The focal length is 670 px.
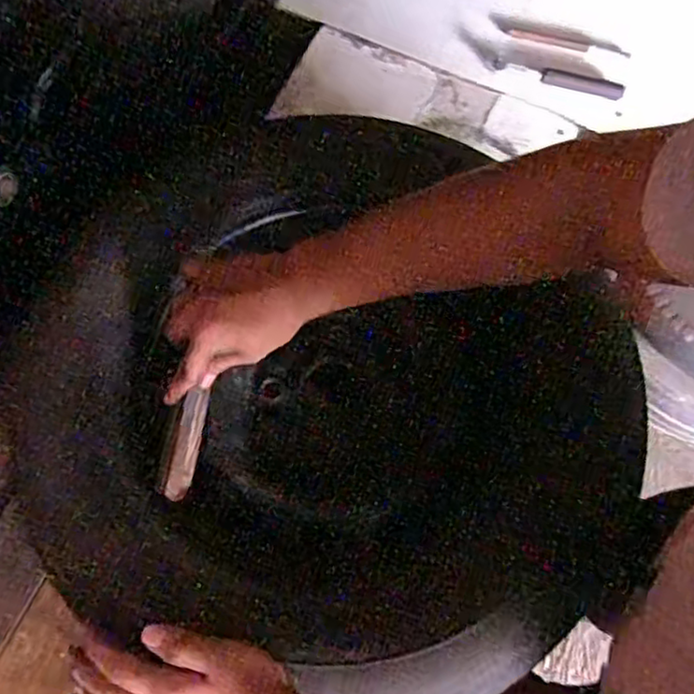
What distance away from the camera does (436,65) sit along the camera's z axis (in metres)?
0.865

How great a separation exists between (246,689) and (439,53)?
76.3cm

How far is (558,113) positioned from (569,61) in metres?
0.080

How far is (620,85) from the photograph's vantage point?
0.857m

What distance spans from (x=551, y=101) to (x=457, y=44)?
14.1 cm

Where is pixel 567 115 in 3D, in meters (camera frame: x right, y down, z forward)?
(0.279, -0.294, 0.852)

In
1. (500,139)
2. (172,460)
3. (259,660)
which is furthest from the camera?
(500,139)

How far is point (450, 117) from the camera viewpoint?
83.6 centimetres

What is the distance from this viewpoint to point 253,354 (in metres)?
0.526

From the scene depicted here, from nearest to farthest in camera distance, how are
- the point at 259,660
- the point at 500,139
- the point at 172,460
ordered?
the point at 259,660
the point at 172,460
the point at 500,139

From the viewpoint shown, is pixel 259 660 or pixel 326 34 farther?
pixel 326 34

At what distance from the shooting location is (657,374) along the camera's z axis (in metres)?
1.213

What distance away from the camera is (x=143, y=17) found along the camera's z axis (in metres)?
0.678

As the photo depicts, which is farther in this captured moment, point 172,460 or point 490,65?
point 490,65

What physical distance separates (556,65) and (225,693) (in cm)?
81.5

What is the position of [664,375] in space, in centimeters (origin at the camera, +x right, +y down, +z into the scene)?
(57.1, 5.1, 120.8)

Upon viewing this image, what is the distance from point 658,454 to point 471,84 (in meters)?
0.883

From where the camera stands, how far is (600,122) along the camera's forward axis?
0.858 metres

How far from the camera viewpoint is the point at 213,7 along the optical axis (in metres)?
0.798

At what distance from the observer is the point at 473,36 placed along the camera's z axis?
869 millimetres

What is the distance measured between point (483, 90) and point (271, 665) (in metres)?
0.713

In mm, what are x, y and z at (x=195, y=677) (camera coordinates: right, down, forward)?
(-98, 215, 437)
